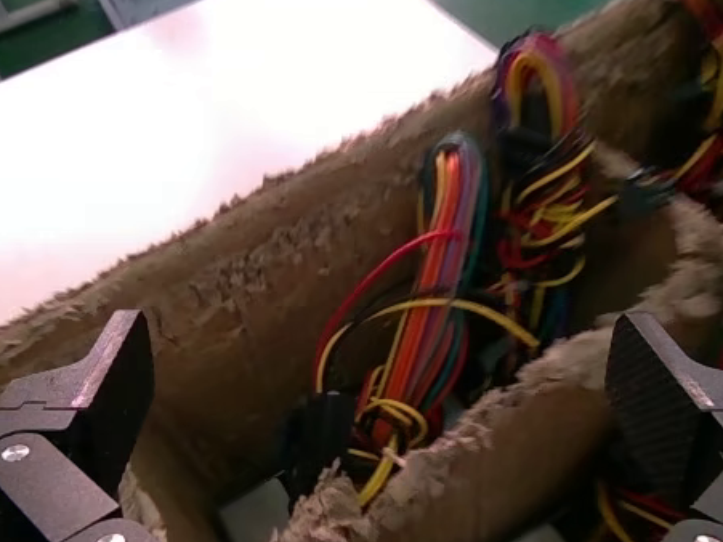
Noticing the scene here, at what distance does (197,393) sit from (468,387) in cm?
10.2

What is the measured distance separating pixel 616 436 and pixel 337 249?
119mm

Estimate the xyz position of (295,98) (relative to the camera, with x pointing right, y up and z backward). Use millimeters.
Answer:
(-70, 181, -738)

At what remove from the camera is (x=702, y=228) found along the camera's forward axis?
225 millimetres

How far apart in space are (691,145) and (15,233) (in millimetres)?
615

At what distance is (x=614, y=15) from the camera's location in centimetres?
27.2

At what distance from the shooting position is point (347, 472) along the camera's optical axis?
22.7cm

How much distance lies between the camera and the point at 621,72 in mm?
278

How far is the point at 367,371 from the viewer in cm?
24.7

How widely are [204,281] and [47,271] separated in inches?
18.67

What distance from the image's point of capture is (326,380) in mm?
243

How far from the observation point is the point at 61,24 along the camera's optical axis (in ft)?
7.36

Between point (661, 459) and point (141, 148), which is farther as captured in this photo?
point (141, 148)

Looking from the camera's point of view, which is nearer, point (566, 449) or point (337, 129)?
point (566, 449)

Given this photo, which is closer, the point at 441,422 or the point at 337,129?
the point at 441,422

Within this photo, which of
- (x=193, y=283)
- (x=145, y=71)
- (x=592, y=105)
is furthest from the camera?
(x=145, y=71)

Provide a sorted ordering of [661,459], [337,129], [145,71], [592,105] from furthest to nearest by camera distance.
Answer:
[145,71] → [337,129] → [592,105] → [661,459]

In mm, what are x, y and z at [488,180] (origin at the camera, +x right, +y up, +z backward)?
(45, 32, -254)

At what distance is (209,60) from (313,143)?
0.22m

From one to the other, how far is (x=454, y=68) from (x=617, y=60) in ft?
1.55

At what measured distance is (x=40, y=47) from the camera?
2.18m

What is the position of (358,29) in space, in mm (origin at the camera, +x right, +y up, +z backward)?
(-5, 274, -801)

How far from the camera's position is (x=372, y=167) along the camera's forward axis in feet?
0.80
